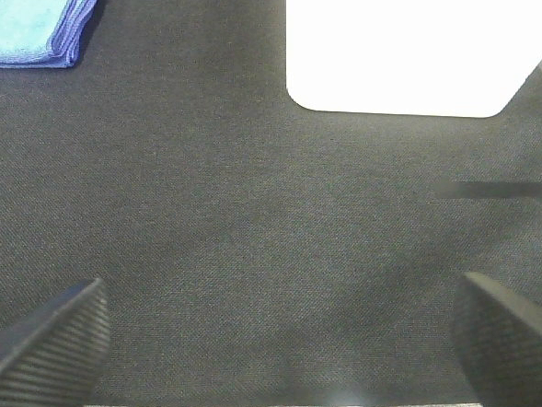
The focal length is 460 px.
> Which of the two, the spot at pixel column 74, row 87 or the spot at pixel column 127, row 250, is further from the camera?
spot at pixel column 74, row 87
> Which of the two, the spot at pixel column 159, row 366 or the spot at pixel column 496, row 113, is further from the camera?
spot at pixel column 496, row 113
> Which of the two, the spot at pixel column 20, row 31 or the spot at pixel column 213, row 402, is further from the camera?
spot at pixel column 20, row 31
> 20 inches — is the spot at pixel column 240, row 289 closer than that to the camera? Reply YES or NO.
YES
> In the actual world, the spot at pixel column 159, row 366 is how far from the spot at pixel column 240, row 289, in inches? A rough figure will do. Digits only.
3
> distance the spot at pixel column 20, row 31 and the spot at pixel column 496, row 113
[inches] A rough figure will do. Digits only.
18
